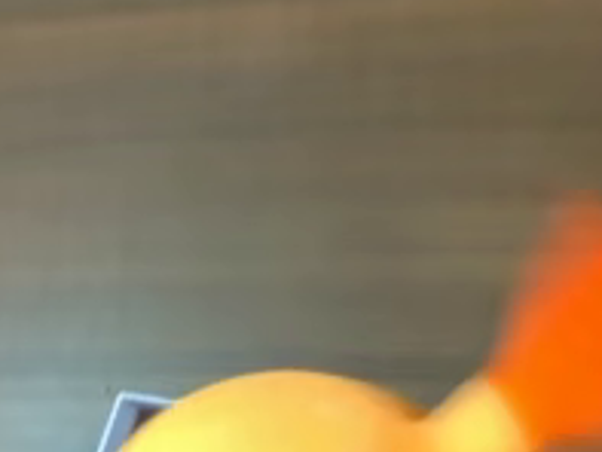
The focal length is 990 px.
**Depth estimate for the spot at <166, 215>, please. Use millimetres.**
That's 536 mm.

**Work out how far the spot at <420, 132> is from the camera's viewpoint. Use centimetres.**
Around 51.5 cm.

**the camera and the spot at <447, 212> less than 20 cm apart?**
nope

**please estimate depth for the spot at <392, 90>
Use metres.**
Close to 0.535 m.

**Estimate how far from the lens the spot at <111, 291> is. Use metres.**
That's 0.520 m.

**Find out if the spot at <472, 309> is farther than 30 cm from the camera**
yep

